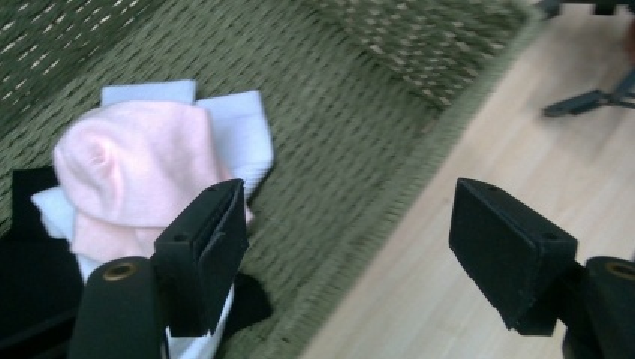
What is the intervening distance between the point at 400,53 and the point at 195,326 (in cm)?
24.2

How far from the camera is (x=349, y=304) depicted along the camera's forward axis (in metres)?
0.24

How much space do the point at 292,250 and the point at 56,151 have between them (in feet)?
0.52

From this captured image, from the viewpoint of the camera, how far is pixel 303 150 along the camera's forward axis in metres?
0.26

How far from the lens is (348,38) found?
11.06 inches

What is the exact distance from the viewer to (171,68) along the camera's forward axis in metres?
0.26

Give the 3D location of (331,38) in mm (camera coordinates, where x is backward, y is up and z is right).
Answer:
(-280, 123, 12)

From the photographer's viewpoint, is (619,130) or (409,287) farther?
(619,130)

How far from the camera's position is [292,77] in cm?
26.9

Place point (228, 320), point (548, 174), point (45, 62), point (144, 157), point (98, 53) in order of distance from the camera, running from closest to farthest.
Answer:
1. point (144, 157)
2. point (228, 320)
3. point (45, 62)
4. point (98, 53)
5. point (548, 174)

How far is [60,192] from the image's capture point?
0.21 meters

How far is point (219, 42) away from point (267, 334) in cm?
23.1

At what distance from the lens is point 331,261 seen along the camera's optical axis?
5.55 inches

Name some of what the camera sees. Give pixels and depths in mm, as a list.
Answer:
- pink cloth [131,169]: 188 mm
- black cloth [29,262]: 201 mm
- basket floor [337,135]: 262 mm

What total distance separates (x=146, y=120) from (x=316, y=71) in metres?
0.14

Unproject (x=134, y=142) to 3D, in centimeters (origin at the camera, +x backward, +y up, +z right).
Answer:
(-18.7, 2.1, -10.7)

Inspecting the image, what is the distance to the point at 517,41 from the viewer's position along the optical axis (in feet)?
0.54

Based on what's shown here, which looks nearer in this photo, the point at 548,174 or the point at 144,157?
the point at 144,157
